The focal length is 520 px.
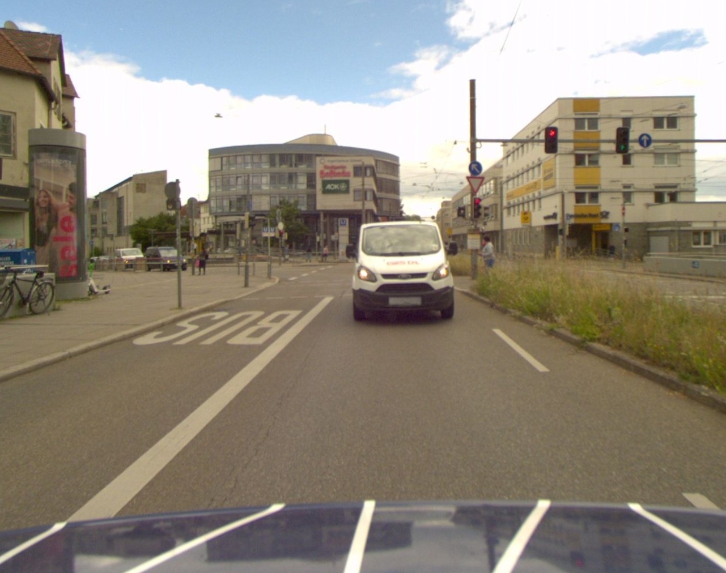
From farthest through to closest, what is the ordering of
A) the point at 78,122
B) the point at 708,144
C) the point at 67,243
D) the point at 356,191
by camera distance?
the point at 356,191, the point at 78,122, the point at 708,144, the point at 67,243

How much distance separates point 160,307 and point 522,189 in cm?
5351

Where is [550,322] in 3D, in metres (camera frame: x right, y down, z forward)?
(3.15, 0.58, 8.63)

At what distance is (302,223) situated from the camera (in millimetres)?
76952

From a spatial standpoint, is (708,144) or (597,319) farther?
(708,144)

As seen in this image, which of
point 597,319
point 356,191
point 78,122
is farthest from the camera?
point 356,191

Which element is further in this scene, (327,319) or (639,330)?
(327,319)

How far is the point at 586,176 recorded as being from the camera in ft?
152

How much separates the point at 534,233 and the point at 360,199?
2757cm

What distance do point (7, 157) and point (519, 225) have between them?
53514mm

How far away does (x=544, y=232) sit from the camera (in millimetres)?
52314

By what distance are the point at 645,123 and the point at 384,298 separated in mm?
46731

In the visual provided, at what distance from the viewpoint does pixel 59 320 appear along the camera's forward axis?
11.2 meters

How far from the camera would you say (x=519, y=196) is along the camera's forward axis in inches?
2446

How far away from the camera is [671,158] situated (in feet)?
152

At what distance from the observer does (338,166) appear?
243ft

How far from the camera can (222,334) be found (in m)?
9.76

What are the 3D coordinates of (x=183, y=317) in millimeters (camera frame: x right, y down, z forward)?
(-3926, 640, 11535)

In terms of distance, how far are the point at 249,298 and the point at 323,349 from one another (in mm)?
8354

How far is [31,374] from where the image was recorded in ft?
21.7

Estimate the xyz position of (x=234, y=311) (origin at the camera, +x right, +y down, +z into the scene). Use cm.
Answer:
(-317, 58, 1306)

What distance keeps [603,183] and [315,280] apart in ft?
115

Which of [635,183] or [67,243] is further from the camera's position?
[635,183]
